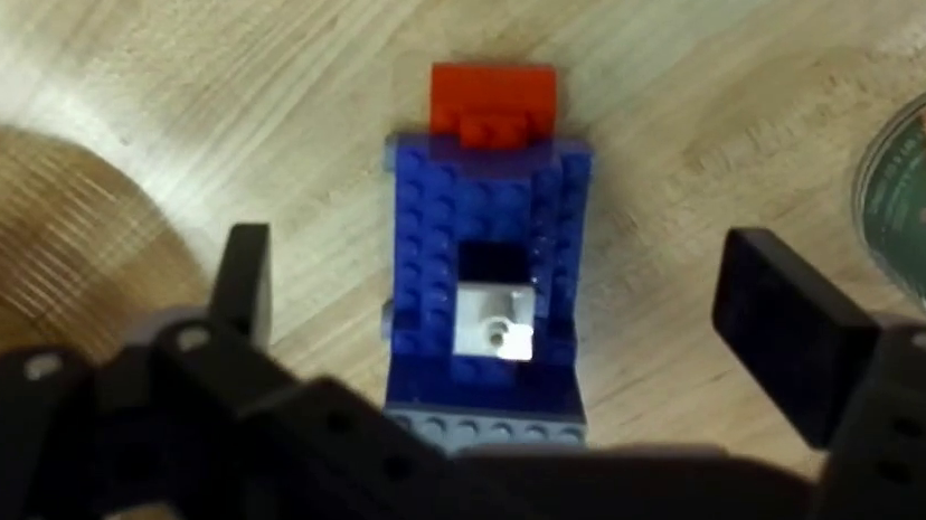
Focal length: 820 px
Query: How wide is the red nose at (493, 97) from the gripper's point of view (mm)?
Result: 32 millimeters
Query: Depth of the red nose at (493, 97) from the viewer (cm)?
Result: 21.0 centimeters
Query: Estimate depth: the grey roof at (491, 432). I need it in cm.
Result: 19.3 centimeters
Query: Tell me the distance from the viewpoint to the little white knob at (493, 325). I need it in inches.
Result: 6.8 inches
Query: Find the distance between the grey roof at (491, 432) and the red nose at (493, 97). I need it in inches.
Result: 3.2 inches
